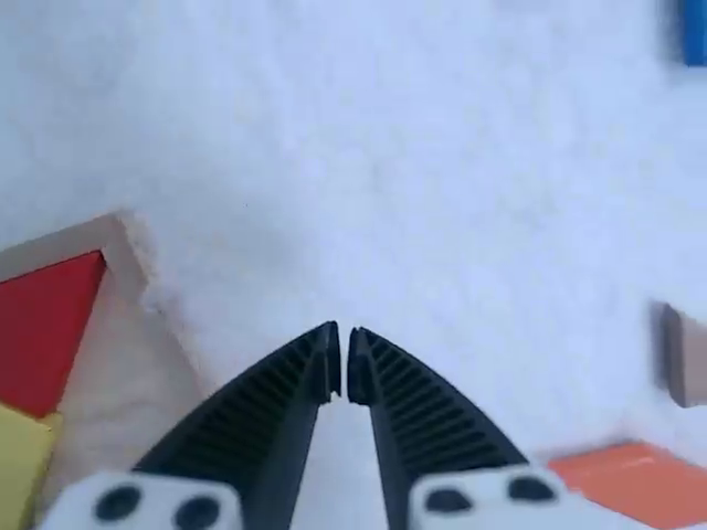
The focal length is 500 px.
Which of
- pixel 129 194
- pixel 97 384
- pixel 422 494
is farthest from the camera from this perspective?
pixel 97 384

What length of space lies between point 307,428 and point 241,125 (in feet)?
0.281

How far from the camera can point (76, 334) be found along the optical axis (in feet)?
0.530

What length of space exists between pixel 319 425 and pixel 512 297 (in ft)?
0.265

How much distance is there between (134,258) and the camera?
15.4 centimetres

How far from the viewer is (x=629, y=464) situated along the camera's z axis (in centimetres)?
16.8

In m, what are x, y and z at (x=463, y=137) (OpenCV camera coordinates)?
(0.027, -0.036, 0.140)

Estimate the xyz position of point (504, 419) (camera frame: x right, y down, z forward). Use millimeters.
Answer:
(47, 53, 171)

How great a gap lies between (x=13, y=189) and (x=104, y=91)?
0.044m

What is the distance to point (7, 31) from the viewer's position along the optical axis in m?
0.136

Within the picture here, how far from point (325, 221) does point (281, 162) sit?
0.070 ft

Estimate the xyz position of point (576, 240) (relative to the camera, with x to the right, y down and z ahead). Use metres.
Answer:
(0.062, -0.008, 0.148)

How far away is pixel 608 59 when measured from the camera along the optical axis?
131 millimetres

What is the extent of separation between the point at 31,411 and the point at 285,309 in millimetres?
95

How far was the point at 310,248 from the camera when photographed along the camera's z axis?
15.5 cm

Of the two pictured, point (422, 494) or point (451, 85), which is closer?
point (422, 494)

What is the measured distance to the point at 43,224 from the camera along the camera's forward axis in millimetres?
156

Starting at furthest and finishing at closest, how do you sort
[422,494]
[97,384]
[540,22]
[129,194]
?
[97,384]
[129,194]
[540,22]
[422,494]

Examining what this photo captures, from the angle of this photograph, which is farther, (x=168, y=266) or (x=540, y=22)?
(x=168, y=266)

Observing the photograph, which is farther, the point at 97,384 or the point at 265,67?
the point at 97,384

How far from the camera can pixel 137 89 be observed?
141mm

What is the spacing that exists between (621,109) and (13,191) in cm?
17.9

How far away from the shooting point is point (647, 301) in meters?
0.153
